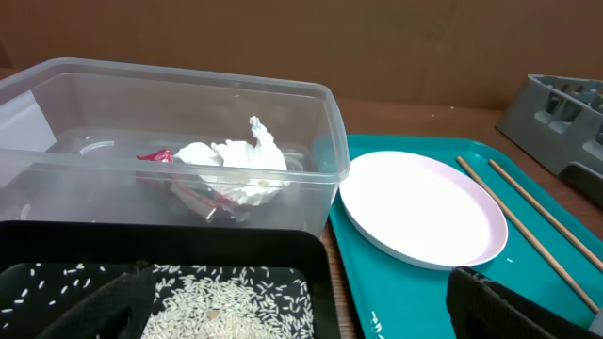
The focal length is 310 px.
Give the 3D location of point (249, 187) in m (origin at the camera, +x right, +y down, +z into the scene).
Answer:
(-0.040, 0.013, 0.233)

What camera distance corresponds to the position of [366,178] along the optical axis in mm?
384

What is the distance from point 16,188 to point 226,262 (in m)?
0.167

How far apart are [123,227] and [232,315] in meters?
0.110

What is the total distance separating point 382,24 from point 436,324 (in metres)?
0.485

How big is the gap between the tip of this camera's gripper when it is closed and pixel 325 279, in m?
0.154

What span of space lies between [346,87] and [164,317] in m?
0.507

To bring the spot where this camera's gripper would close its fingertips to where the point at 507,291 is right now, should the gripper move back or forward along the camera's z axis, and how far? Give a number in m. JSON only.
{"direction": "back", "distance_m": 0.021}

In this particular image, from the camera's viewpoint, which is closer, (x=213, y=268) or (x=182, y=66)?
(x=213, y=268)

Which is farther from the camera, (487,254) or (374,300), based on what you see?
(487,254)

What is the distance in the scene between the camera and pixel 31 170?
0.215 meters

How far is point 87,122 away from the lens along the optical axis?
1.230 ft

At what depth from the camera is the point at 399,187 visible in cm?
38.6

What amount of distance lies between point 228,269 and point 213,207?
0.062 metres

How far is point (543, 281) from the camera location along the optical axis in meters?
0.300

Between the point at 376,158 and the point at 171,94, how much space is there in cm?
26.9

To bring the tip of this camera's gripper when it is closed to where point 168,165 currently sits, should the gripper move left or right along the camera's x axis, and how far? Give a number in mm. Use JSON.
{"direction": "left", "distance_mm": 94}

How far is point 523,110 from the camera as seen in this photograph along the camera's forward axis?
53.2 centimetres

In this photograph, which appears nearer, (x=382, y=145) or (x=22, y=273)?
(x=22, y=273)

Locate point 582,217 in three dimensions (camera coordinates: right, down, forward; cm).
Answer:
(36.8, 6.1, 39.7)

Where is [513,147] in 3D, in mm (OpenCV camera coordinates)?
(371, -41, 534)

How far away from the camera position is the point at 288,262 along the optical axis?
0.273 m

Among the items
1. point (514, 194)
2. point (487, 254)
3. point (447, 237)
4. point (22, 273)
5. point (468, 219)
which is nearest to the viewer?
point (22, 273)

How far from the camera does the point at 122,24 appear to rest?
20.45 inches

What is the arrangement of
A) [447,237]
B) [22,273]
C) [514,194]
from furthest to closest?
[514,194] > [447,237] > [22,273]

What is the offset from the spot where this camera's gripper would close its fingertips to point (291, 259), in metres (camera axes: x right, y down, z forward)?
(-0.009, 0.045, 0.176)

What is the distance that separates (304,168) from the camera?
1.279 ft
